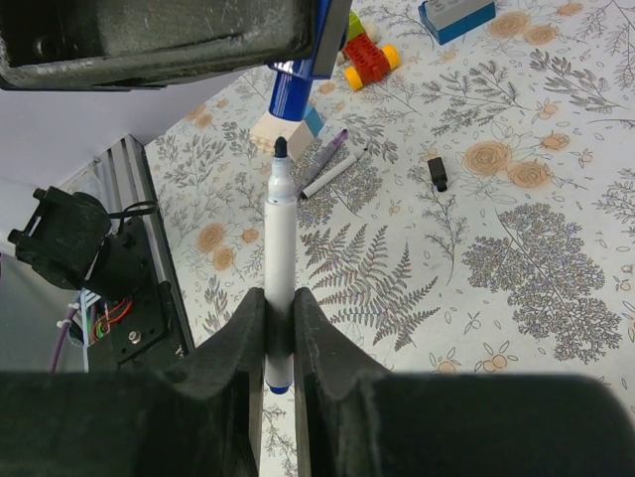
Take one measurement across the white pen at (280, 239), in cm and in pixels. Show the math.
Physical span ≈ 8.0 cm
Endpoints: (280, 137), (280, 394)
Span in pixels = 394 − 137 = 257 px
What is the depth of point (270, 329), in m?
0.130
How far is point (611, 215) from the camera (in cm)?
31.9
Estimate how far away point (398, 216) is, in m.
0.403
